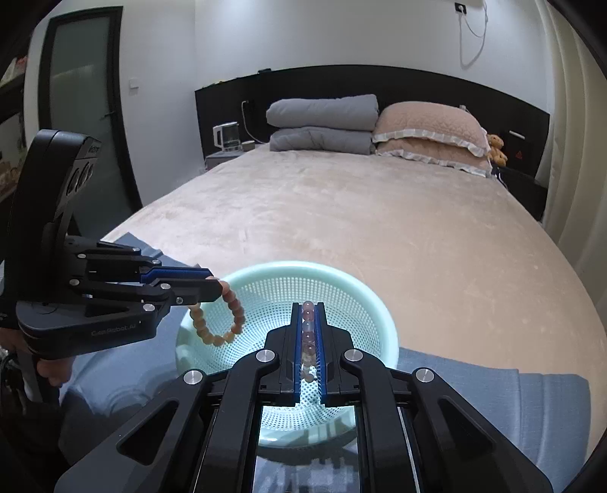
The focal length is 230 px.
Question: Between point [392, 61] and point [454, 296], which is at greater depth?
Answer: point [392, 61]

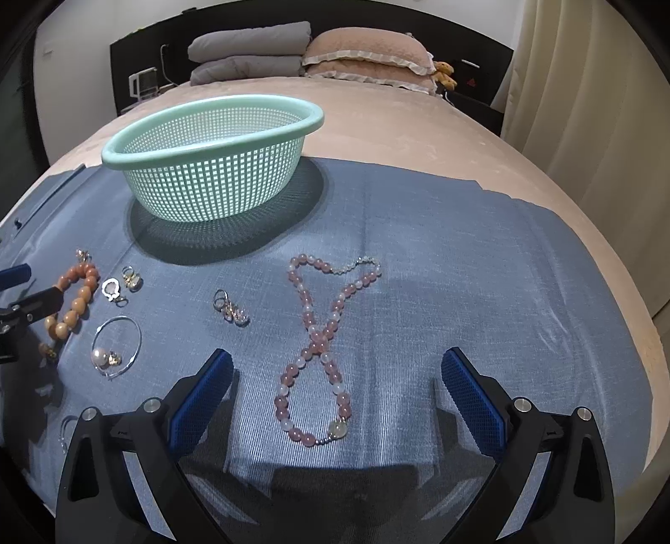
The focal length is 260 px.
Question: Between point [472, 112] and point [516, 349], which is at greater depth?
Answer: point [472, 112]

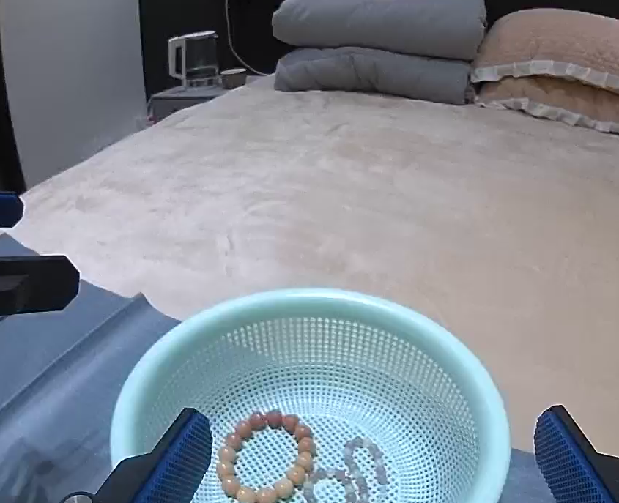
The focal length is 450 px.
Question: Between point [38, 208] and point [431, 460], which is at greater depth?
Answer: point [38, 208]

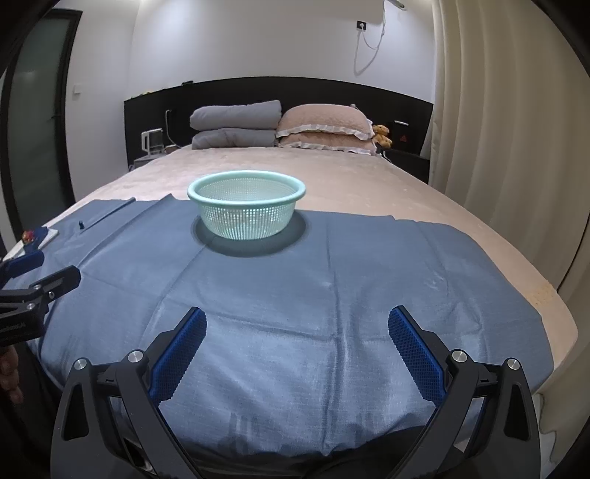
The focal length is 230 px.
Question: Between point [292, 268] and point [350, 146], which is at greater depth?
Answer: point [350, 146]

